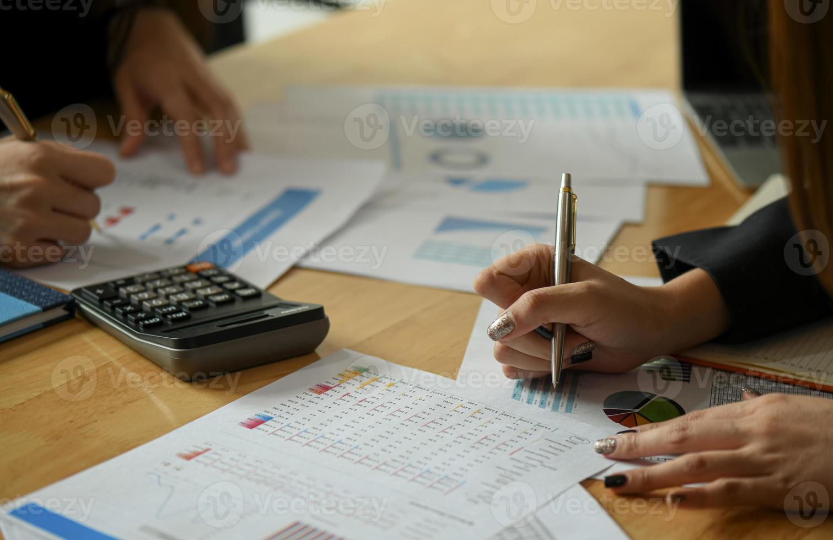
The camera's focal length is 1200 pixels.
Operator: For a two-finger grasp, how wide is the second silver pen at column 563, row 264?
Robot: 1.0cm
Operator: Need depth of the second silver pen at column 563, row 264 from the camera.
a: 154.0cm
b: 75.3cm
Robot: b
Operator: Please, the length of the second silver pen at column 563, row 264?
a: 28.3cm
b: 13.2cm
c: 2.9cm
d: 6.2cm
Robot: b
